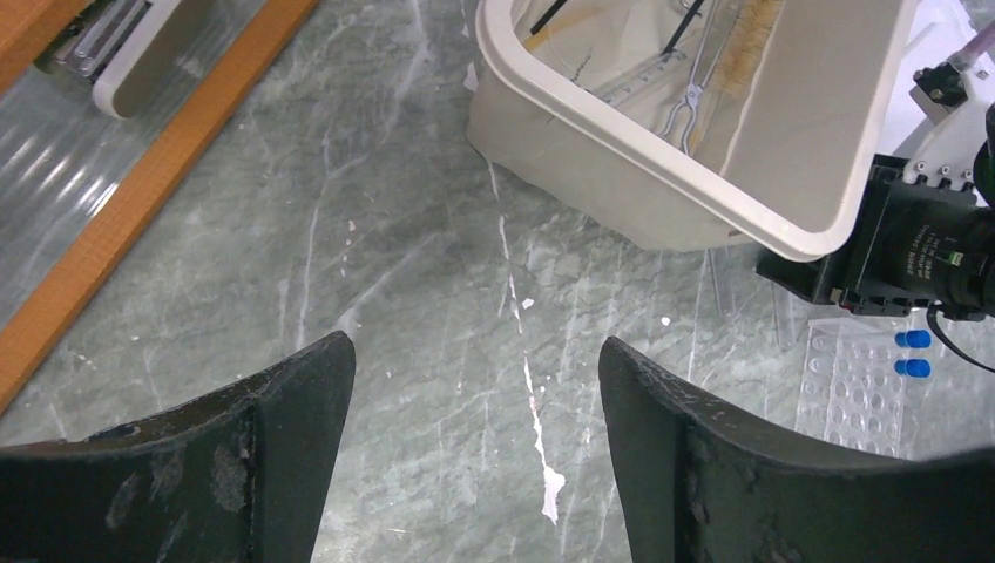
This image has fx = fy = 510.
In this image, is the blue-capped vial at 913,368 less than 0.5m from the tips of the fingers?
Yes

